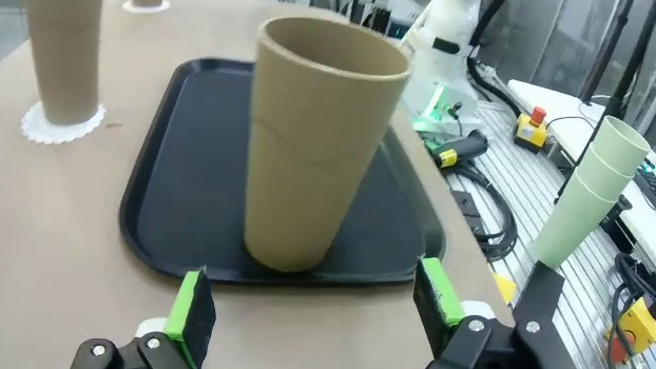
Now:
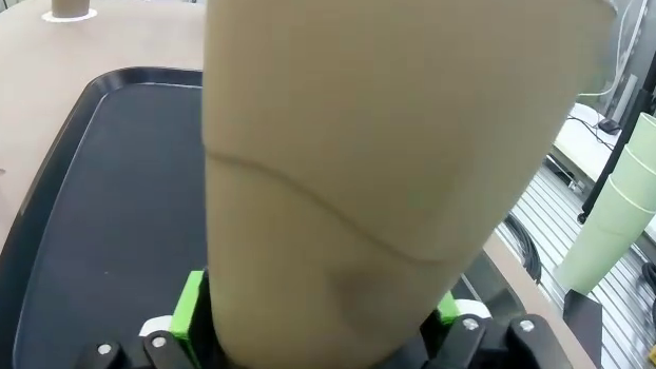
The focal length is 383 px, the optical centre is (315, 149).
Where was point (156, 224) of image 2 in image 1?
[224, 160]
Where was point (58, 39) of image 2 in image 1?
[140, 27]
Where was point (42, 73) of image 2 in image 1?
[134, 57]
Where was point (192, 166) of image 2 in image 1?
[247, 129]
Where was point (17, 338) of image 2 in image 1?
[142, 213]
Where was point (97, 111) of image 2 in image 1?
[182, 89]
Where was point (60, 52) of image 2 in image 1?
[144, 39]
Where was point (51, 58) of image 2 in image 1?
[138, 44]
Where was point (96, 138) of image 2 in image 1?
[183, 108]
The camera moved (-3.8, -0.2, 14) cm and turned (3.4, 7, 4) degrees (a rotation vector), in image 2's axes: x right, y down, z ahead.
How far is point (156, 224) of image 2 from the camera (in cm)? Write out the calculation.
In image 1: (224, 160)
Lens distortion: too large to triangulate
Estimated depth ~ 19.3 cm
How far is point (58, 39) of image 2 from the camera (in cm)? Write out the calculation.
In image 1: (140, 27)
Lens distortion: too large to triangulate
Estimated depth ~ 43.3 cm
